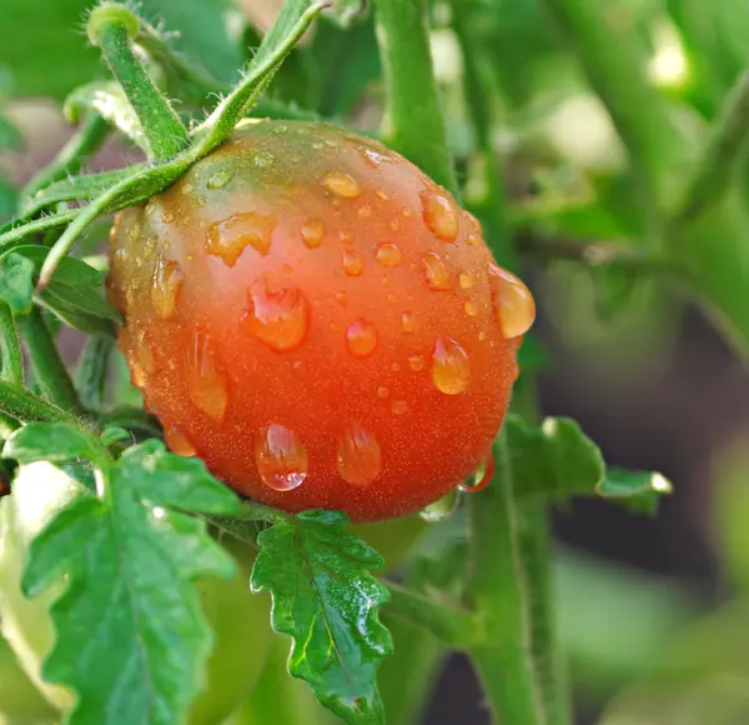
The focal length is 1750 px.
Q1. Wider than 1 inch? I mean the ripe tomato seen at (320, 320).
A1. yep

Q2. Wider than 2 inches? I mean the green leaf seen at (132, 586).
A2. nope

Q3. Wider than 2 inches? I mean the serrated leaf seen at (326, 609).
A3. nope

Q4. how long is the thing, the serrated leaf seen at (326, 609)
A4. 1.2 inches

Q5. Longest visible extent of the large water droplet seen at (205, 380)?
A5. 0.5 inches

